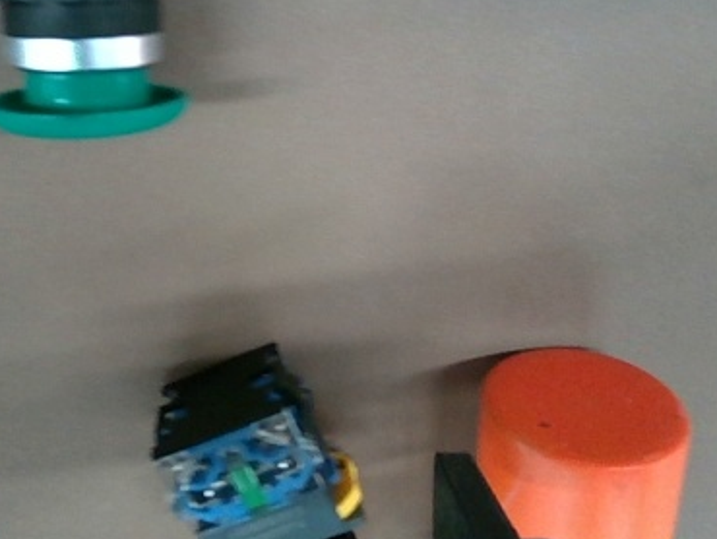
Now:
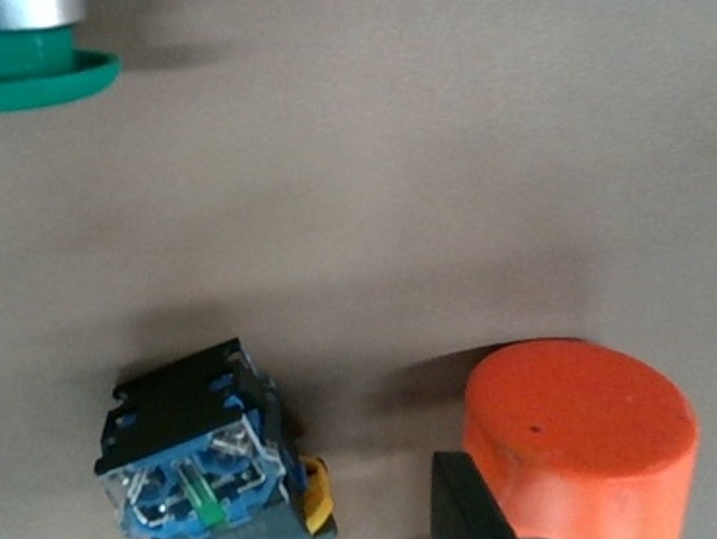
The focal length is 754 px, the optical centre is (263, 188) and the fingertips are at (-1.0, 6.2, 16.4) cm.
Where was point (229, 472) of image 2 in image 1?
[270, 460]
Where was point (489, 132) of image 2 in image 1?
[503, 159]
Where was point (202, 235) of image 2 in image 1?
[248, 247]
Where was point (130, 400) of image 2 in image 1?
[180, 397]
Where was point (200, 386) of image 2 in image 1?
[243, 384]
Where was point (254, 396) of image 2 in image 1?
[292, 394]
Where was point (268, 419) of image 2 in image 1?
[304, 415]
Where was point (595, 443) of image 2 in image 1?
[598, 436]
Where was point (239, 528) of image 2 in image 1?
[277, 512]
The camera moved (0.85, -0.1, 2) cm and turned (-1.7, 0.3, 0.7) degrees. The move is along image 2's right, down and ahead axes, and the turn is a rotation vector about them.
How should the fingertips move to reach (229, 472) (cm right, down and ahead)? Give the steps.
In image 1: (270, 460)
Lens distortion: small
With the camera's turn undone = (270, 460) rotated by (1.7, -0.3, -0.7) degrees = (269, 435)
Parallax in x = 269 − 229 = 40 px
Pixels from centre = 269 − 263 = 6 px
Depth = (focal length × move right − pixels from centre × move ahead) / parallax = (754 × 0.85 − 6 × 2) / 40 = (640.9 − 12) / 40 = 628.9 / 40 = 15.7 cm
Right of the camera = (x − centre x) × depth / focal length = (229 − 263) × 15.7 / 754 = -0.7 cm
Down from the camera = (y − centre y) × depth / focal length = (472 − 188) × 15.7 / 754 = 5.9 cm
Offset = (right, down, depth) − fingertips = (-0.7, 5.9, 15.7) − (-1.0, 6.2, 16.4) = (0.3, -0.3, -0.7) cm
Between the fingers? yes
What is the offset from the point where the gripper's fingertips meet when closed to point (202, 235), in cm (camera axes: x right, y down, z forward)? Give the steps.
In image 1: (248, 247)
Lens distortion: small
With the camera's turn undone = (248, 247) rotated by (1.7, -0.3, -0.7) degrees = (245, 225)
Parallax in x = 245 − 202 = 43 px
Pixels from centre = 245 − 263 = -18 px
Depth = (focal length × move right − pixels from centre × move ahead) / parallax = (754 × 0.85 − (-18) × 2) / 43 = (640.9 − (-36)) / 43 = 676.9 / 43 = 15.7 cm
Right of the camera = (x − centre x) × depth / focal length = (202 − 263) × 15.7 / 754 = -1.3 cm
Down from the camera = (y − centre y) × depth / focal length = (235 − 188) × 15.7 / 754 = 1.0 cm
Offset = (right, down, depth) − fingertips = (-1.3, 1.0, 15.7) − (-1.0, 6.2, 16.4) = (-0.3, -5.2, -0.7) cm
Between the fingers? no
